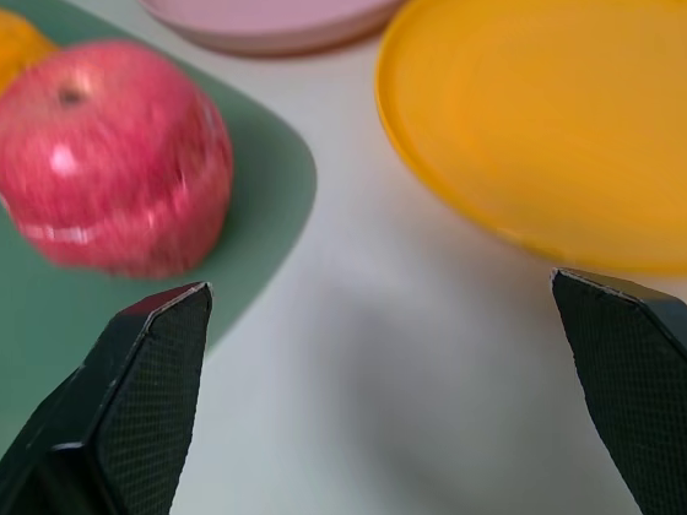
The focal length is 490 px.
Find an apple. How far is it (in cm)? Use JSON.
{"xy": [107, 158], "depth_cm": 13.8}
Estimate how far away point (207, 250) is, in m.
0.188
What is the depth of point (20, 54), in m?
0.188
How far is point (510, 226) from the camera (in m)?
0.181
